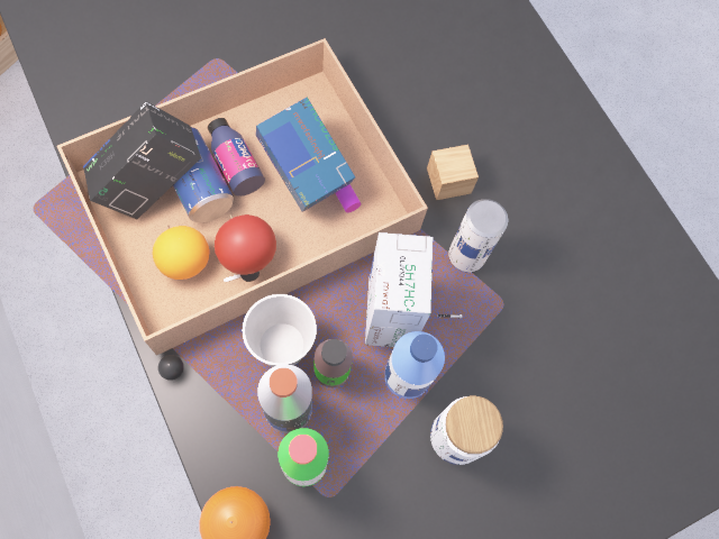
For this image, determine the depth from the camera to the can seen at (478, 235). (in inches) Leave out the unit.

35.9

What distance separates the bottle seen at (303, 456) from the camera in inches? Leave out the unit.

30.7

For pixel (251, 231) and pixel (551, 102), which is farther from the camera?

pixel (551, 102)

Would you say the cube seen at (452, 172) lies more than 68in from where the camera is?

No

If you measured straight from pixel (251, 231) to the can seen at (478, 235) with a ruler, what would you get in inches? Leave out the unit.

11.3

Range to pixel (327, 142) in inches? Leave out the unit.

38.6

